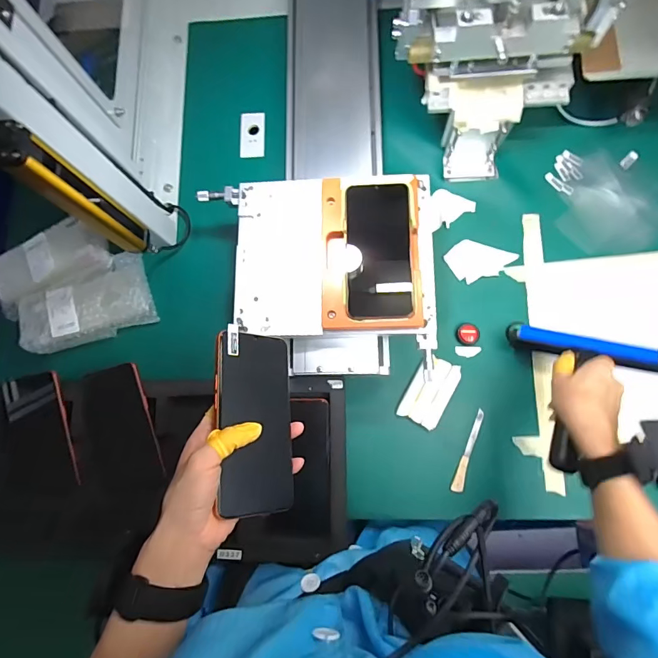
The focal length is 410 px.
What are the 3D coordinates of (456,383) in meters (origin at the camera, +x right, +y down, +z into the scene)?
(0.176, 0.074, 0.559)

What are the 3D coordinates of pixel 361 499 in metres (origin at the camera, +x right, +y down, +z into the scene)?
(0.046, 0.238, 0.566)

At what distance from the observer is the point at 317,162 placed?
54.1cm

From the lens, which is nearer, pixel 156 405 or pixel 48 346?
pixel 156 405

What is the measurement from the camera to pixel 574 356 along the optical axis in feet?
1.56

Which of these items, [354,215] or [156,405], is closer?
[156,405]

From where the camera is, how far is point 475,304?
58.1 centimetres

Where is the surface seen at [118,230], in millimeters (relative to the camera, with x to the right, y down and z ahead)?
(-231, -108, 447)

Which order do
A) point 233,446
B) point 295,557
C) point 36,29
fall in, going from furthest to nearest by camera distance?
point 295,557
point 36,29
point 233,446

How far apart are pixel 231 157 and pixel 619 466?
2.077ft

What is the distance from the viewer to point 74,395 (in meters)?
0.53

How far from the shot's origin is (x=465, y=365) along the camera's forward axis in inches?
22.50

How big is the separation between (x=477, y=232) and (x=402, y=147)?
174 millimetres

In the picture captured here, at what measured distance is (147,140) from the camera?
59.1 centimetres

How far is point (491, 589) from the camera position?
1.136 feet

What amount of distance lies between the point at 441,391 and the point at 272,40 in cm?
60.9

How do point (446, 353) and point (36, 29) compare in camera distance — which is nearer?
point (36, 29)

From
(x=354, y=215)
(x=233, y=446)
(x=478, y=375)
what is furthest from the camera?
(x=354, y=215)

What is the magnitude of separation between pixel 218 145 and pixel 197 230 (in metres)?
0.14

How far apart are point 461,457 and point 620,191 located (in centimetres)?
44.5

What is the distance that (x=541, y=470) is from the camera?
1.763 ft

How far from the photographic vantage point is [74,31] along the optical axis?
27.54 inches

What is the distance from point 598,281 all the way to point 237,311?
493 millimetres
